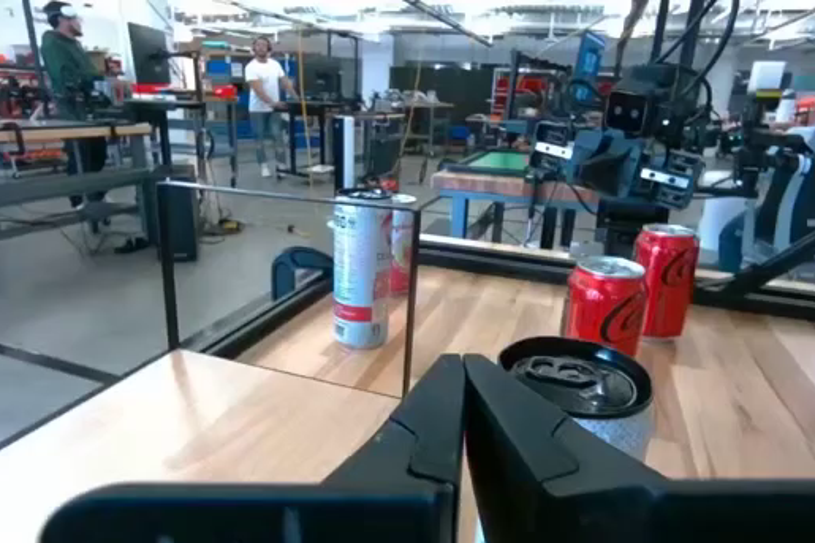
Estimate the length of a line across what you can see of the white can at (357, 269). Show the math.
Real span ≈ 5.3 cm
Opposite edges: (334, 269), (388, 269)
Span in the image = 388 − 334 = 54 px
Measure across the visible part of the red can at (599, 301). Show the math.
Real span ≈ 5.9 cm
Opposite edges: (569, 295), (643, 310)
Span in the image = √((643 − 569)² + (310 − 295)²) = 76 px
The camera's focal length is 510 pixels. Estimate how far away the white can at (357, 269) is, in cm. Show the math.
Depth = focal length × real span ÷ span in the image = 510 × 5.3 ÷ 54 = 50.1 cm
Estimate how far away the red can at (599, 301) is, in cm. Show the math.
Depth = focal length × real span ÷ span in the image = 510 × 5.9 ÷ 76 = 39.6 cm
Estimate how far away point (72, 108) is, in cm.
352.2
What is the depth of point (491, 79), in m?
4.526
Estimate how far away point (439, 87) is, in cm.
465.2
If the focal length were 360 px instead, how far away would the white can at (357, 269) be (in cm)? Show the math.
Depth = focal length × real span ÷ span in the image = 360 × 5.3 ÷ 54 = 35.3 cm
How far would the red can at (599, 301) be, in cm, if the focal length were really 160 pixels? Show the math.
Depth = focal length × real span ÷ span in the image = 160 × 5.9 ÷ 76 = 12.4 cm
